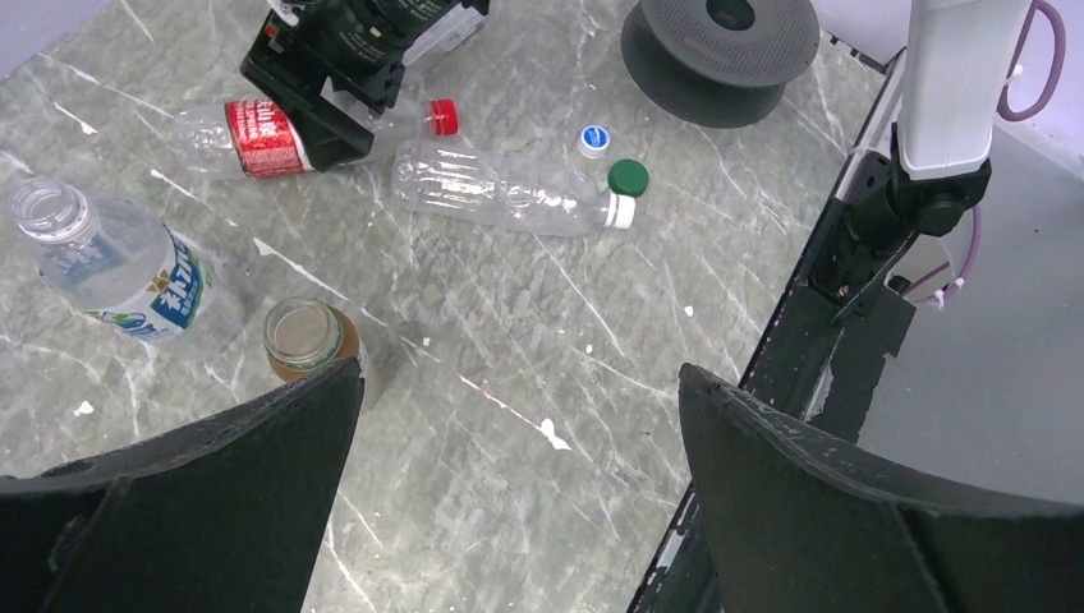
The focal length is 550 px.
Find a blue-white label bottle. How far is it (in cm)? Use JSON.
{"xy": [116, 262], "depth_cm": 30.2}
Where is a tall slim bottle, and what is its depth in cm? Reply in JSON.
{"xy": [505, 192], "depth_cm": 50.8}
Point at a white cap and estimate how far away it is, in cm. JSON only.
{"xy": [620, 211], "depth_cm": 50.3}
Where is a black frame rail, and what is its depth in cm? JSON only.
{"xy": [818, 294], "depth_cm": 55.1}
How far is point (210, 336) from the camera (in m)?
0.411
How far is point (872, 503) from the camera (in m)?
0.066
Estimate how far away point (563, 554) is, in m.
0.436
